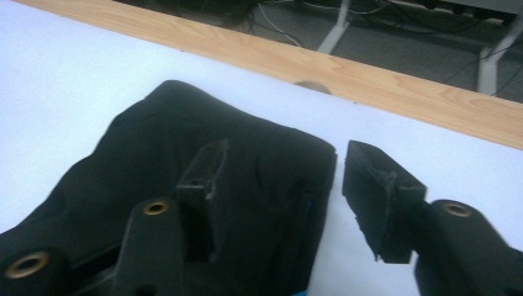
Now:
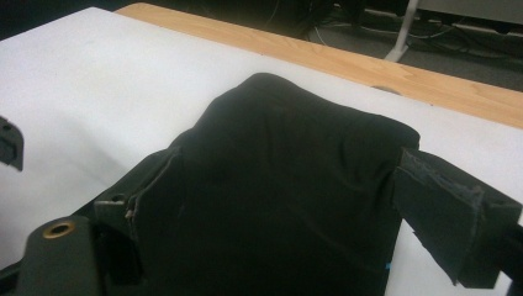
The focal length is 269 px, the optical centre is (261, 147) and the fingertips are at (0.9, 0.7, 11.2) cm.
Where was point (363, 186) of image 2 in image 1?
[280, 207]
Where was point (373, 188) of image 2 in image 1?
[290, 207]
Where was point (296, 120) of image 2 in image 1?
[208, 137]
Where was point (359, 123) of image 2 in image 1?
[275, 138]
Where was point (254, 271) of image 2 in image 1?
out of view
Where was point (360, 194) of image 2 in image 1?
[278, 215]
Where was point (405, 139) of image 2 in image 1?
[319, 154]
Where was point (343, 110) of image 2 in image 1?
[259, 123]
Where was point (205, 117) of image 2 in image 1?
[105, 141]
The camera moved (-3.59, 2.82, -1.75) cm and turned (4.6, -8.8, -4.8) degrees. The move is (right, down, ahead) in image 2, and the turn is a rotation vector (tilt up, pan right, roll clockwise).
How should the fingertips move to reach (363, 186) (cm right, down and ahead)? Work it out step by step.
Match in image 1: (280, 207)
Lens distortion: small
With the camera's turn undone = (280, 207) rotated by (-4.6, 8.8, 4.8) degrees = (317, 235)
Disparity in y = 235 − 186 = 49 px
Pixels from centre = 235 − 147 = 88 px
Depth = (focal length × move down − pixels from centre × move ahead) ÷ disparity = (269 × 2.82 − 88 × (-1.75)) ÷ 49 = (758.58 − (-154)) ÷ 49 = 912.58 ÷ 49 = 18.6 cm
Right of the camera = (x − centre x) × depth ÷ focal length = (363 − 261) × 18.6 ÷ 269 = 7.1 cm
Down from the camera = (y − centre y) × depth ÷ focal length = (186 − 147) × 18.6 ÷ 269 = 2.7 cm
From the fingertips = (right, down, depth) − fingertips = (7.1, 2.7, 18.6) − (0.9, 0.7, 11.2) = (6.2, 2.0, 7.4) cm
Would the fingertips close on that exact spot? no
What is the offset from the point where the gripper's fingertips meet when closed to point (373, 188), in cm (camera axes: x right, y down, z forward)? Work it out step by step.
Match in image 1: (290, 207)
Lens distortion: small
With the camera's turn undone = (290, 207) rotated by (-4.6, 8.8, 4.8) degrees = (328, 236)
Disparity in y = 236 − 188 = 48 px
Pixels from centre = 236 − 147 = 89 px
Depth = (focal length × move down − pixels from centre × move ahead) ÷ disparity = (269 × 2.82 − 89 × (-1.75)) ÷ 48 = (758.58 − (-155.75)) ÷ 48 = 914.33 ÷ 48 = 19.0 cm
Right of the camera = (x − centre x) × depth ÷ focal length = (373 − 261) × 19.0 ÷ 269 = 7.9 cm
Down from the camera = (y − centre y) × depth ÷ focal length = (188 − 147) × 19.0 ÷ 269 = 2.9 cm
From the fingertips = (right, down, depth) − fingertips = (7.9, 2.9, 19.0) − (0.9, 0.7, 11.2) = (7.0, 2.2, 7.8) cm
Would the fingertips close on that exact spot? no
